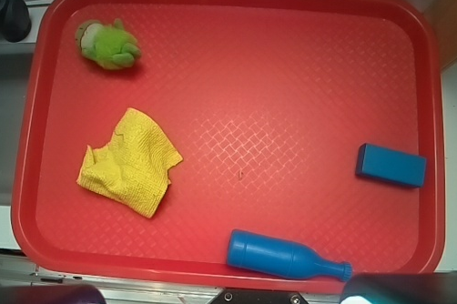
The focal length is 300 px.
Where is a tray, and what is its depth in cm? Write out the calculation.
Location: (27, 237)
Endpoints: (23, 120), (441, 148)
Size in pixels = √((441 - 23)² + (148 - 120)²) = 419 px
Real size ≈ 42.7 cm
Depth = focal length × real size / size in pixels = 300 × 42.7 / 419 = 30.6 cm
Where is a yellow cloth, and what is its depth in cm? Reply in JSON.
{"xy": [129, 160], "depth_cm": 29.6}
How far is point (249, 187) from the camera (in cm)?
30.4
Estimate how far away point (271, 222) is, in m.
0.30
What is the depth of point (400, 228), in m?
0.30
